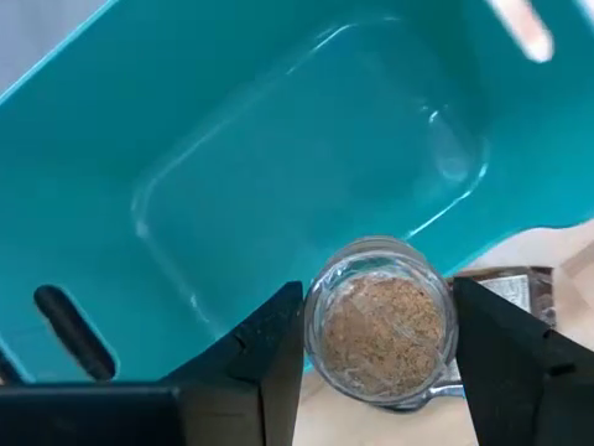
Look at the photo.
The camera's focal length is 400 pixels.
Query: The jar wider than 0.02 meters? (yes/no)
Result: Yes.
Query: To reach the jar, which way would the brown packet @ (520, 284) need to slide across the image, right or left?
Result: Left.
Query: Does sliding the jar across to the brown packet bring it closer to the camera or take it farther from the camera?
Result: Farther.
